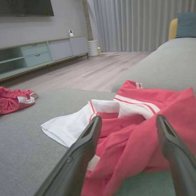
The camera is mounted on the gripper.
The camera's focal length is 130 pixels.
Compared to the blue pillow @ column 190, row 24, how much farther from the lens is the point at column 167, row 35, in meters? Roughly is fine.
Just about 1.0 meters.
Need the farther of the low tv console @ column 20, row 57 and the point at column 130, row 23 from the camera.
Looks like the point at column 130, row 23.
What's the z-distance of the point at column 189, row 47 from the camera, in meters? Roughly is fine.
Approximately 1.1 meters.
